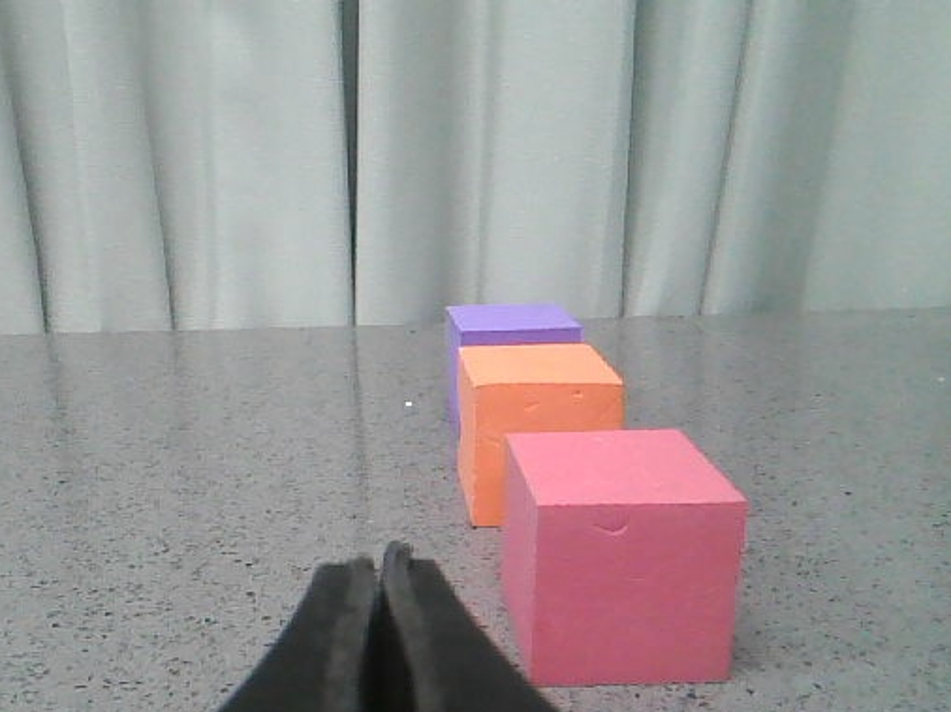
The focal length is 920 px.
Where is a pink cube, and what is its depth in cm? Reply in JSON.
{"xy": [623, 521], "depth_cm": 25.9}
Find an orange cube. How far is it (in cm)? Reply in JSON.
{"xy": [514, 386], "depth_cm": 36.1}
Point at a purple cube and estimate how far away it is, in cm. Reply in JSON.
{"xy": [476, 324], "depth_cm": 46.6}
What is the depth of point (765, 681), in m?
0.277
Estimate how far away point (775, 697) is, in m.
0.270
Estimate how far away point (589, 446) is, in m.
0.300
